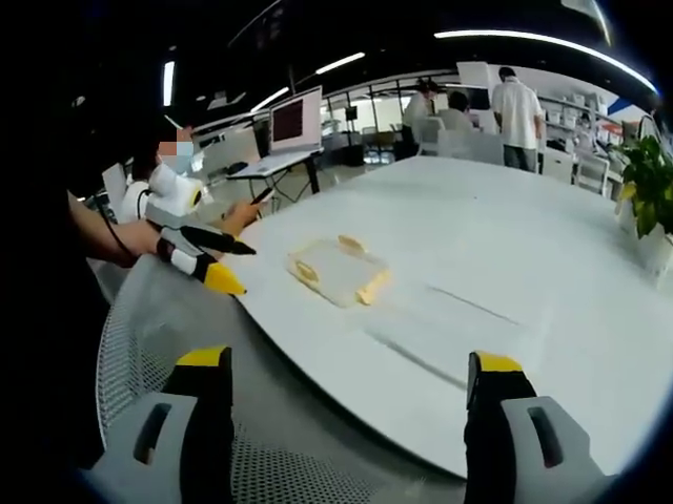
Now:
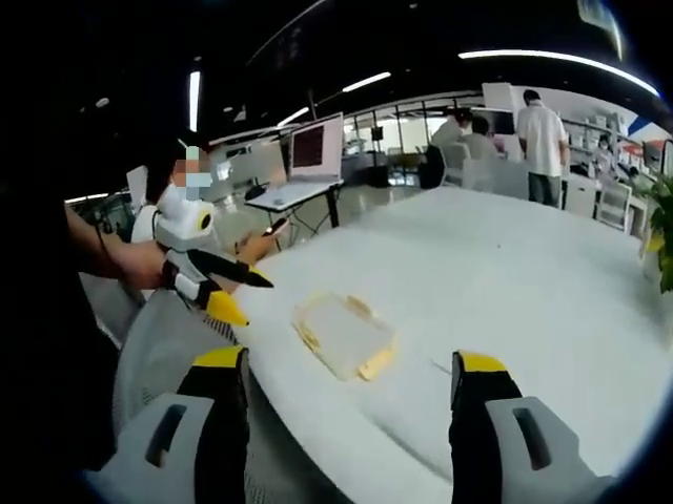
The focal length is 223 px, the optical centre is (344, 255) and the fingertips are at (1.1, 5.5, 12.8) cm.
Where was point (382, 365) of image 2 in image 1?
[380, 291]
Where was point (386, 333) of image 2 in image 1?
[379, 265]
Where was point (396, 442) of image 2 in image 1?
[403, 355]
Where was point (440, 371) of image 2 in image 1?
[438, 292]
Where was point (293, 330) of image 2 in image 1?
[288, 274]
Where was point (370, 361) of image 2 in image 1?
[368, 287]
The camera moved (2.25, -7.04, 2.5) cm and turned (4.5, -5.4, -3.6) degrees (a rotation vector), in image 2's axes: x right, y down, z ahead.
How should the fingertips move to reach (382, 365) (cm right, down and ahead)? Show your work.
Match in image 1: (380, 291)
Lens distortion: too large to triangulate
Estimated depth ≈ 26.9 cm
Right of the camera ≈ 5.1 cm
Down from the camera ≈ 14.8 cm
From the fingertips = (right, down, depth) - fingertips = (5.1, 14.8, 26.9) - (1.1, 5.5, 12.8) = (4.0, 9.3, 14.1) cm
Would the fingertips close on that exact spot? no
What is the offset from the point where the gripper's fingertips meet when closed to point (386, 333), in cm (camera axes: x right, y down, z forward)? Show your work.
Match in image 1: (379, 265)
Lens distortion: too large to triangulate
Estimated depth ≈ 32.1 cm
Right of the camera ≈ 6.3 cm
Down from the camera ≈ 11.9 cm
From the fingertips = (right, down, depth) - fingertips = (6.3, 11.9, 32.1) - (1.1, 5.5, 12.8) = (5.2, 6.4, 19.3) cm
Would the fingertips close on that exact spot? no
